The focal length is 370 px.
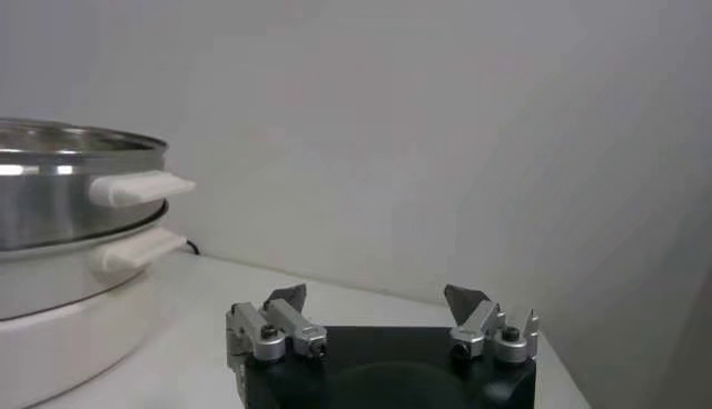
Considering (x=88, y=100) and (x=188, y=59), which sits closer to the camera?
(x=188, y=59)

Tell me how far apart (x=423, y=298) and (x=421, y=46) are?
0.403 metres

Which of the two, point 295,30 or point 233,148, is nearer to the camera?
point 295,30

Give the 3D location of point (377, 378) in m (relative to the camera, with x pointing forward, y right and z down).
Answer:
(0.132, 0.006, 0.061)

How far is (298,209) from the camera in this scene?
0.630 metres

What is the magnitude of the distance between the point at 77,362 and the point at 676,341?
793 mm

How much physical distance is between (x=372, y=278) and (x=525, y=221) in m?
0.265

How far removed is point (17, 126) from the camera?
45.2cm

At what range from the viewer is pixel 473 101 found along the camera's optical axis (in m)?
0.548

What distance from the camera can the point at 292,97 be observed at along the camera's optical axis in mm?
598

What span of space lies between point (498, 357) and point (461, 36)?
0.501 meters

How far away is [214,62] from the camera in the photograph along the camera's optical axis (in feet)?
2.013

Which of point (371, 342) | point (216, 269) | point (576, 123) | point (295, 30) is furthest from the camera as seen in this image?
point (216, 269)

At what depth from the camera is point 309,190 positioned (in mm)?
619

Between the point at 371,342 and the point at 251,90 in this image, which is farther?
the point at 251,90

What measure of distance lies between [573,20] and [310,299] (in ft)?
1.810

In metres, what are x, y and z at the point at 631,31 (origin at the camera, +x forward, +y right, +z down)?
(0.498, 0.369, -0.241)

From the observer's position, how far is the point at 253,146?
62.3cm

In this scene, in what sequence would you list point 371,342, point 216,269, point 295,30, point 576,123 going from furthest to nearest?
point 216,269, point 295,30, point 576,123, point 371,342

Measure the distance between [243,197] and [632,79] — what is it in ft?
2.031

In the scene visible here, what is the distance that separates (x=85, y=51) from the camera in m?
0.654

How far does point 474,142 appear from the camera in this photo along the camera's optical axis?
560 millimetres

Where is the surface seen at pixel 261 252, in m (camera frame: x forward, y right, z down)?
(0.658, -0.175, 0.078)
